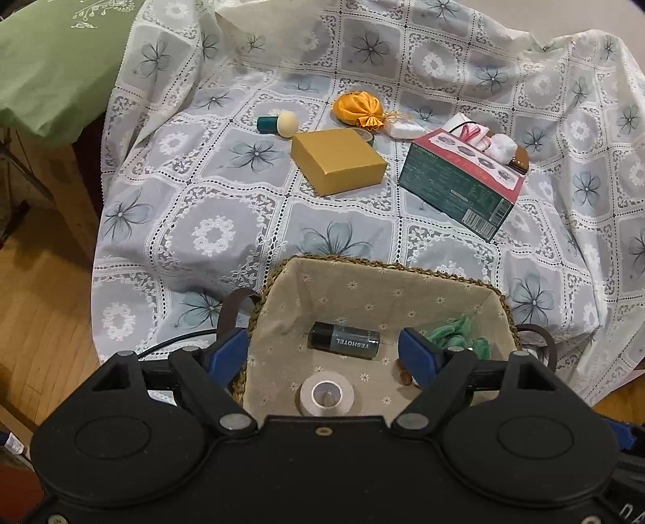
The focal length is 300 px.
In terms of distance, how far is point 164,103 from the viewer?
1.196ft

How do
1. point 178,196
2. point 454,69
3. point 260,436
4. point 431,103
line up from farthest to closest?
1. point 431,103
2. point 454,69
3. point 178,196
4. point 260,436

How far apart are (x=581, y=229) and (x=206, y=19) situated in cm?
75.2

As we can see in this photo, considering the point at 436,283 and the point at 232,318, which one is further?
the point at 436,283

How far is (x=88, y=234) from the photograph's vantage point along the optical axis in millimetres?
531

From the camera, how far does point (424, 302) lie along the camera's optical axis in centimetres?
29.5

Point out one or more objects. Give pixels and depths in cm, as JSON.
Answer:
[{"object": "orange pouch", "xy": [356, 111], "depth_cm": 42.9}, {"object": "white fluffy ball", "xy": [502, 147], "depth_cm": 41.8}, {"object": "dark bottle", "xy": [344, 341], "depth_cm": 29.5}, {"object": "green plush", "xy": [451, 329], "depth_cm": 26.0}, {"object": "tape roll", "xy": [326, 397], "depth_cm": 25.7}, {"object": "gold box", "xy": [338, 165], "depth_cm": 31.5}]

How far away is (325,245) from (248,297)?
0.097m

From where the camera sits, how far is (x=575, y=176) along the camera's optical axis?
1.254ft

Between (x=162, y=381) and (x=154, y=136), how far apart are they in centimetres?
39.7

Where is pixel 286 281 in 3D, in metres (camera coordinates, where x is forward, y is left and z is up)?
(0.266, 0.035, -0.017)

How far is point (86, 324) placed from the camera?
719 millimetres

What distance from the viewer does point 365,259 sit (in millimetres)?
286

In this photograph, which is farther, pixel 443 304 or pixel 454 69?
pixel 454 69

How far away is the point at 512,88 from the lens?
0.432m

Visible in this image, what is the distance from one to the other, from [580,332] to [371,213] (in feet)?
1.077

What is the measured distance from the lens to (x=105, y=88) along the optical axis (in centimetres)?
25.3

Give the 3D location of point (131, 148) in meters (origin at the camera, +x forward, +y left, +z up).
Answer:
(0.331, 0.269, 0.159)
